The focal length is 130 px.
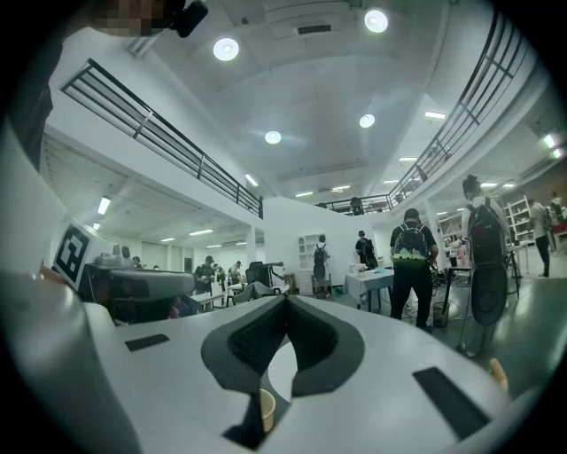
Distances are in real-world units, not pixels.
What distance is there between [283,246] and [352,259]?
2534mm

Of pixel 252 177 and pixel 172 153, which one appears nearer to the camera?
pixel 172 153

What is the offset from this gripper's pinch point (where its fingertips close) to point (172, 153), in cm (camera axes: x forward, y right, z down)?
(188.6, -225.5, -154.8)

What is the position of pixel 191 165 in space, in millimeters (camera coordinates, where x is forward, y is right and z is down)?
(2634, -2230, -1506)

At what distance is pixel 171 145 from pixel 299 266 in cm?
488.6

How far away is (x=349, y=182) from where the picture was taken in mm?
8563

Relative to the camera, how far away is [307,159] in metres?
6.363

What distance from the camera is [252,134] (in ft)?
14.991

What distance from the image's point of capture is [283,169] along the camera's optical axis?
7.054 m

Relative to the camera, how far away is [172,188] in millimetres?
1860

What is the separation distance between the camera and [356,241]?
4.464m

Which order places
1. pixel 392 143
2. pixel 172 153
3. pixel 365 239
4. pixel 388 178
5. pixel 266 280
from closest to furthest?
pixel 172 153 < pixel 266 280 < pixel 365 239 < pixel 392 143 < pixel 388 178

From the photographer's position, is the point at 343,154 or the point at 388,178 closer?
the point at 343,154

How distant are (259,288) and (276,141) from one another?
4.658 metres

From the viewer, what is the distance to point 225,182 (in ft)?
12.879

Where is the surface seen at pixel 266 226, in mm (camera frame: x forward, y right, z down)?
(5430, -786, -79)

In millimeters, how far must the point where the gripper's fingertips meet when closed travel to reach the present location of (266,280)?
3360

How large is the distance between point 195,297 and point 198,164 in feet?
9.728

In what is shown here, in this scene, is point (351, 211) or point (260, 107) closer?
point (260, 107)

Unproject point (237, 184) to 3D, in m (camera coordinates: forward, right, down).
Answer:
(4.326, -1.631, -1.498)

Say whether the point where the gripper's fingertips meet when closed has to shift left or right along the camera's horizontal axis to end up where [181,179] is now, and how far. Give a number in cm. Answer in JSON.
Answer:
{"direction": "left", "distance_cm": 190.8}

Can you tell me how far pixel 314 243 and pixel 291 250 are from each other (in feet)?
2.869

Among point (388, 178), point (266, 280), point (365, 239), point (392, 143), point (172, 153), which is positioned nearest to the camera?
point (172, 153)

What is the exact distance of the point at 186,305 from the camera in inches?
47.71

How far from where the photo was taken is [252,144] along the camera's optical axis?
509.2 cm

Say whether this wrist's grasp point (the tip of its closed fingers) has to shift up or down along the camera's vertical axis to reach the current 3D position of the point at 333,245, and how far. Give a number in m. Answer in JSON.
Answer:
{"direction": "down", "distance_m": 0.536}

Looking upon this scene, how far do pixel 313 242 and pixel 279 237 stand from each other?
4.268 feet
